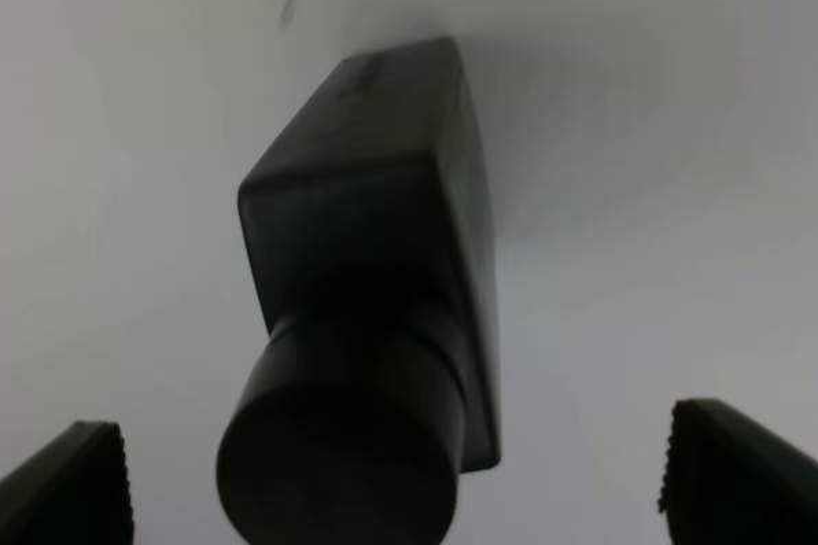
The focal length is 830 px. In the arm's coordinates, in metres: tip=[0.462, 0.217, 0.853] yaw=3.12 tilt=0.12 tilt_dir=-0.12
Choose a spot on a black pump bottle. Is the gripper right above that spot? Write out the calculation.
Black pump bottle: pixel (369, 284)
Spot straight below the gripper: (412, 424)
Error right in the picture ≈ -0.007 m
Error up in the picture ≈ 0.017 m
Picture right, in the arm's axes = (cos(yaw), sin(yaw)) = (cos(3.12), sin(3.12)) = (-1.000, 0.022)
Picture up, in the arm's axes = (-sin(yaw), cos(yaw)) = (-0.022, -1.000)
Move = error right · picture right + error up · picture up = -0.007 · (-1.000, 0.022) + 0.017 · (-0.022, -1.000) = (0.007, -0.017) m
New position = tip + move = (0.462, 0.217) + (0.007, -0.017) = (0.469, 0.200) m
Length of the move = √(0.007² + (-0.017)²) = 0.018 m
Lined up (within 0.02 m)? 0.018 < 0.02, so yes
